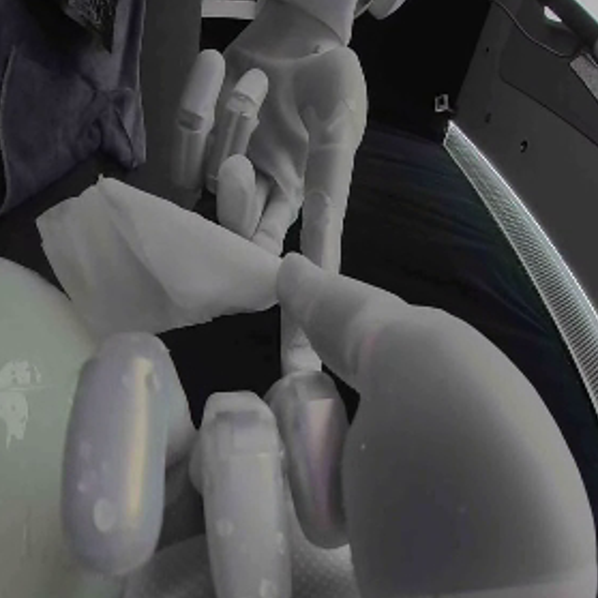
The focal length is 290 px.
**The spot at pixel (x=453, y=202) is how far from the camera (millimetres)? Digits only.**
1646

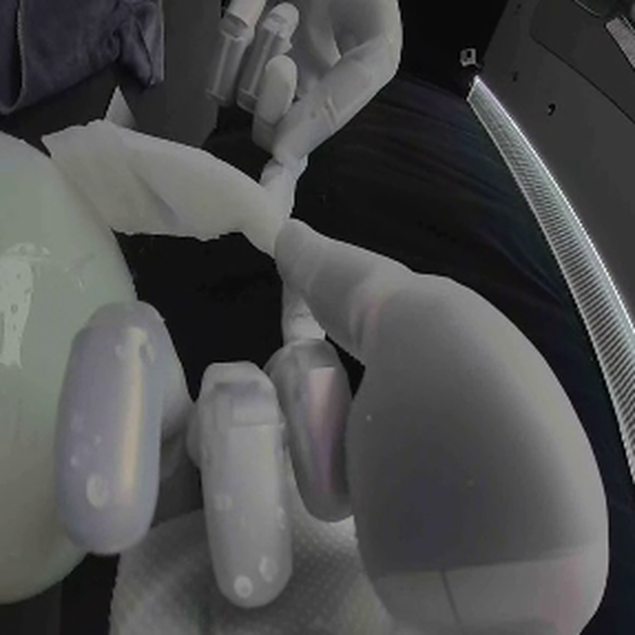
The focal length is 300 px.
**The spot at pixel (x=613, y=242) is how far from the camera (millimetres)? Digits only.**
944

